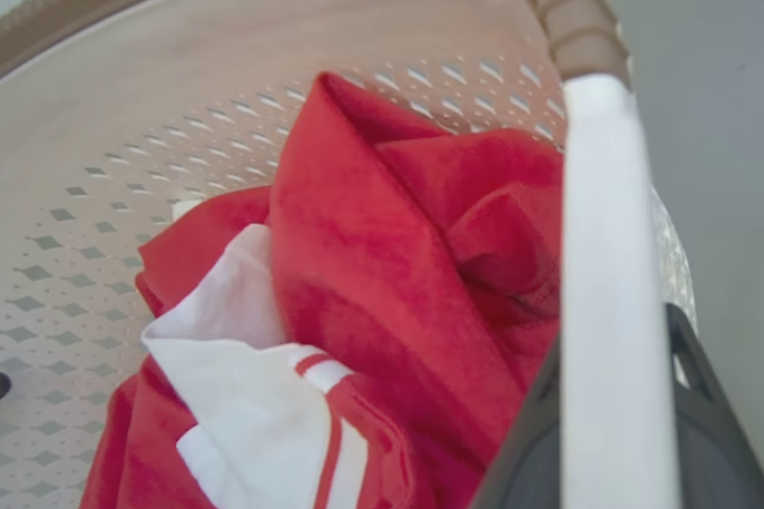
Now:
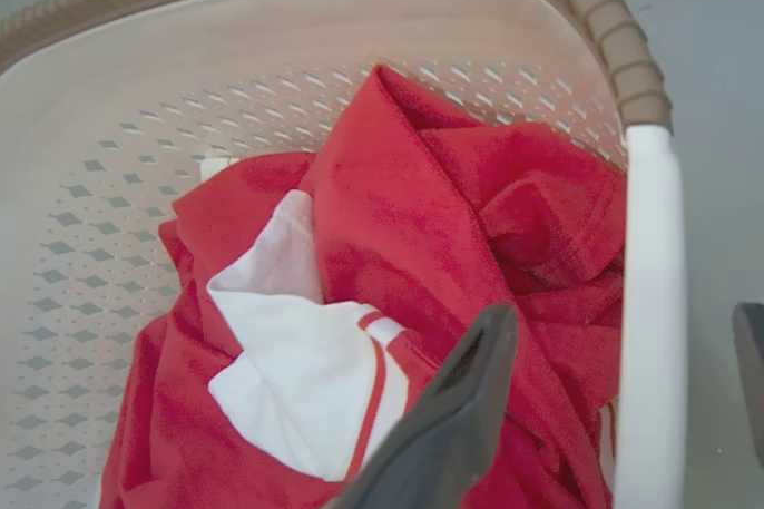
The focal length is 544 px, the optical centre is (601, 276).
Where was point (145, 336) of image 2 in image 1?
[120, 395]
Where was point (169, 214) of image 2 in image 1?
[142, 262]
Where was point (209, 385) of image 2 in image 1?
[178, 446]
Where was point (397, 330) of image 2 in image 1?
[340, 375]
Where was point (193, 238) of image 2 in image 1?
[160, 286]
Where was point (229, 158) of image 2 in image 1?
[202, 199]
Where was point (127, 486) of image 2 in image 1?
out of view
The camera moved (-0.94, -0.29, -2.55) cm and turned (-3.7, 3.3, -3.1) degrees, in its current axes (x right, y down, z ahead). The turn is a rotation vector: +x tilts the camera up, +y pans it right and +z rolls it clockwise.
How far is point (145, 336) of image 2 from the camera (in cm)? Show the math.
In image 1: (120, 395)
Lens distortion: too large to triangulate
Depth ≈ 21.5 cm
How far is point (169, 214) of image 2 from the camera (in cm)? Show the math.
In image 1: (142, 262)
Lens distortion: too large to triangulate
Depth ≈ 22.1 cm
